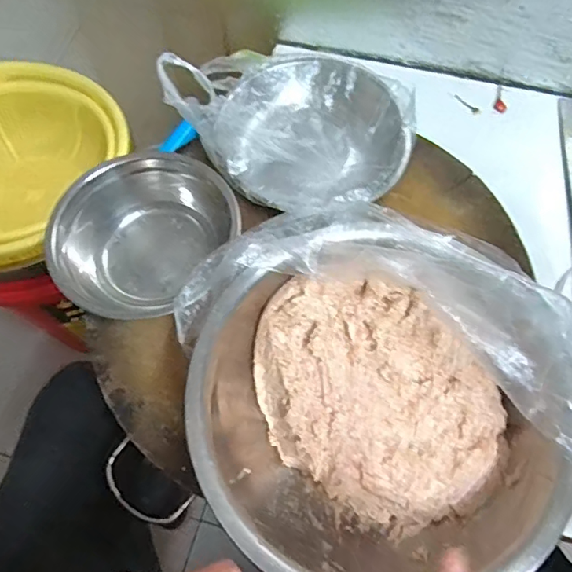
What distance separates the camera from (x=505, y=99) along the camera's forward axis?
2.098 feet

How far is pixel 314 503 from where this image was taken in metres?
0.39

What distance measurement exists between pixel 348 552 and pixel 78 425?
274 mm

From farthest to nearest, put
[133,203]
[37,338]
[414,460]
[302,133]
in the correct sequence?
[37,338] → [302,133] → [133,203] → [414,460]

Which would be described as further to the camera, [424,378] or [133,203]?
[133,203]

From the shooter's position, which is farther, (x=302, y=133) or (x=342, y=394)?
(x=302, y=133)

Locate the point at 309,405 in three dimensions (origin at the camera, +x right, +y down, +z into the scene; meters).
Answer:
(0.017, 0.088, 0.374)

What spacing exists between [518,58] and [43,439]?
2.222ft

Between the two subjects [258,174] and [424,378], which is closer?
[424,378]

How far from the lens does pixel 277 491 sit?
1.276 feet

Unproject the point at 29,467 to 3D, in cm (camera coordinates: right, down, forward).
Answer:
(-23.5, 16.7, 46.5)

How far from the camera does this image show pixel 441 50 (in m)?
0.63

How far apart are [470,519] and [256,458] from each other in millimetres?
163

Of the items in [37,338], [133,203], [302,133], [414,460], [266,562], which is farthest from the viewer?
[37,338]

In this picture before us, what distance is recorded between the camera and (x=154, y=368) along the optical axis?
44.8 cm

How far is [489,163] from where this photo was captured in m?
0.59

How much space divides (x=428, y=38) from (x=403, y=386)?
0.46m

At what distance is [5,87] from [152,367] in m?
0.56

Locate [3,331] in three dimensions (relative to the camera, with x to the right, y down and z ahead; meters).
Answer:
(-0.654, 0.105, 1.175)

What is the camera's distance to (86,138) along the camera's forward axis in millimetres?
813

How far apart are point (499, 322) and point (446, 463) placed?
110 mm

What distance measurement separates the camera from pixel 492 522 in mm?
358

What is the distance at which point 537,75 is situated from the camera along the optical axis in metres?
0.63
